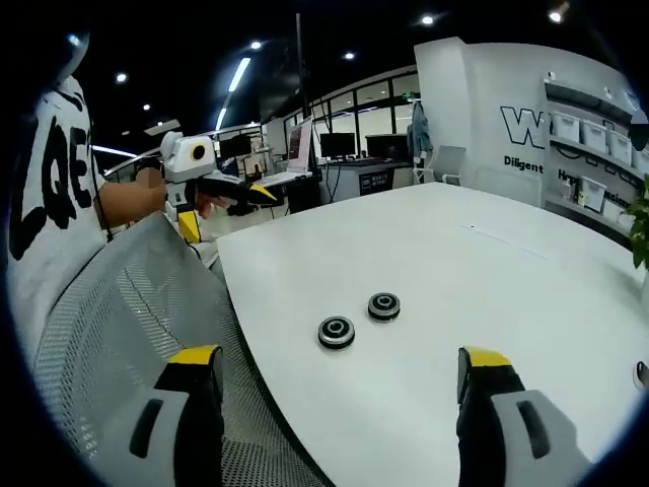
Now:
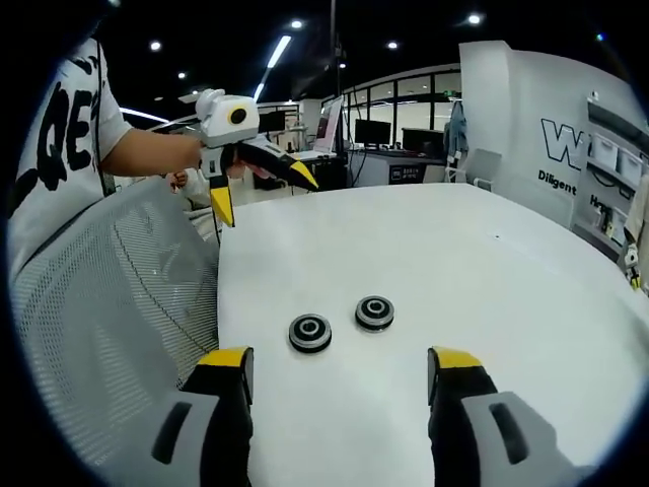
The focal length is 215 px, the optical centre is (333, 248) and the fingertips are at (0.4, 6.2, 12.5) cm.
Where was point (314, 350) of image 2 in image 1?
[341, 346]
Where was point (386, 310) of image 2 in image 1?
[394, 303]
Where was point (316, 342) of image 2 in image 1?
[343, 339]
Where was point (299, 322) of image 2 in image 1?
[326, 323]
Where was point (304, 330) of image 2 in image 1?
[332, 329]
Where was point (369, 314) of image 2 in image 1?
[380, 307]
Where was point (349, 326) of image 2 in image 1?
[364, 320]
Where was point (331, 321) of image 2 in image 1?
[351, 319]
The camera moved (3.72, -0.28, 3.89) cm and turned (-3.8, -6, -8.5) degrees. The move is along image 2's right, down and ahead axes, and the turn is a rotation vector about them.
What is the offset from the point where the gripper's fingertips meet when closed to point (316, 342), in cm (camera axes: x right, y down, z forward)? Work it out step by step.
Match in image 1: (343, 339)
Lens distortion: small
With the camera's turn undone = (343, 339) rotated by (3.8, 6, 8.5) degrees = (353, 325)
Parallax in x = 353 - 316 = 37 px
Pixels from centre = 353 - 333 = 20 px
Depth = (focal length × move right - pixels from centre × move ahead) / parallax = (215 × 3.72 - 20 × 3.89) / 37 = (799.8 - 77.8) / 37 = 722 / 37 = 19.5 cm
Right of the camera ≈ -1.6 cm
Down from the camera ≈ 9.1 cm
Offset = (right, down, depth) - fingertips = (-1.6, 9.1, 19.5) - (0.4, 6.2, 12.5) = (-2.0, 2.9, 7.0) cm
Between the fingers? no
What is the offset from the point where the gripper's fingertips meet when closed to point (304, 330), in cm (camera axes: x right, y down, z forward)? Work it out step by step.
Match in image 1: (332, 329)
Lens distortion: small
With the camera's turn undone = (332, 329) rotated by (3.8, 6, 8.5) degrees = (344, 314)
Parallax in x = 344 - 304 = 40 px
Pixels from centre = 344 - 333 = 11 px
Depth = (focal length × move right - pixels from centre × move ahead) / parallax = (215 × 3.72 - 11 × 3.89) / 40 = (799.8 - 42.79) / 40 = 757.01 / 40 = 18.9 cm
Right of the camera ≈ -2.7 cm
Down from the camera ≈ 7.6 cm
Offset = (right, down, depth) - fingertips = (-2.7, 7.6, 18.9) - (0.4, 6.2, 12.5) = (-3.1, 1.4, 6.4) cm
Between the fingers? no
